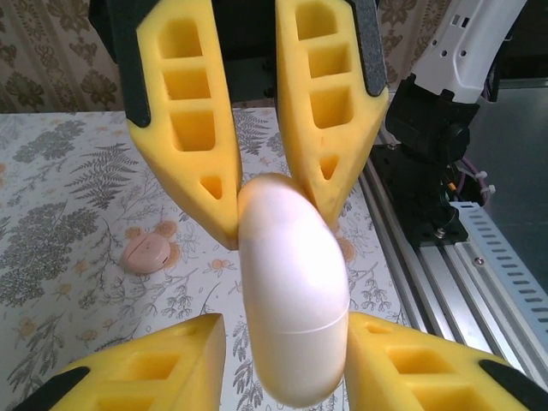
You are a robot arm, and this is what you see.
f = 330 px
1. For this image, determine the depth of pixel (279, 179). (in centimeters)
8.6 cm
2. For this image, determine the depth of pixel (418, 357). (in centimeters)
6.8 cm
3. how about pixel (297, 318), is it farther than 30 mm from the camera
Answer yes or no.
yes
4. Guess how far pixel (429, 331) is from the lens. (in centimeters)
32.5 cm
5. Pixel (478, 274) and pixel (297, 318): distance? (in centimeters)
37.4 cm
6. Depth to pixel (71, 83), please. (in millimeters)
641 mm
